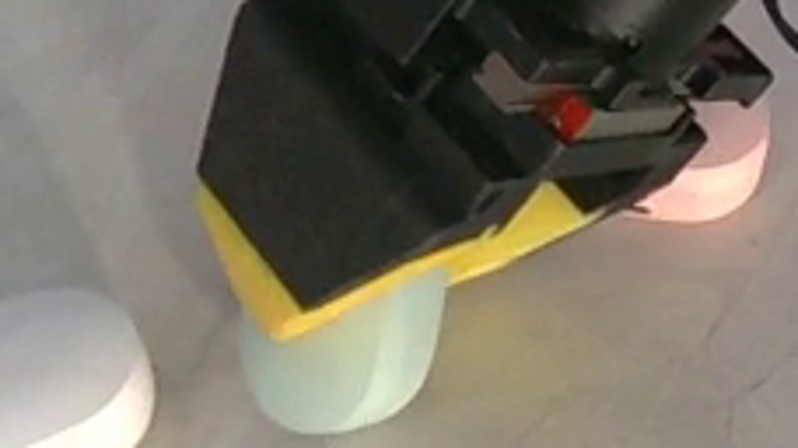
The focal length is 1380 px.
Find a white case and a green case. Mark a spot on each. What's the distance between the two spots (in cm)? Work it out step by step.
White case: at (1, 404), depth ≈ 27.7 cm
Green case: at (344, 351), depth ≈ 28.3 cm
Difference across the image ≈ 6.9 cm
Depth difference = 28.3 - 27.7 = 0.6 cm
Total distance = sqrt(difference across the image^2 + depth difference^2) = sqrt(6.9^2 + 0.6^2) = 6.9 cm
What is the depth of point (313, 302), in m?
0.252
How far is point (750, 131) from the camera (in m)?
0.341
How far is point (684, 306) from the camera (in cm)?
33.0
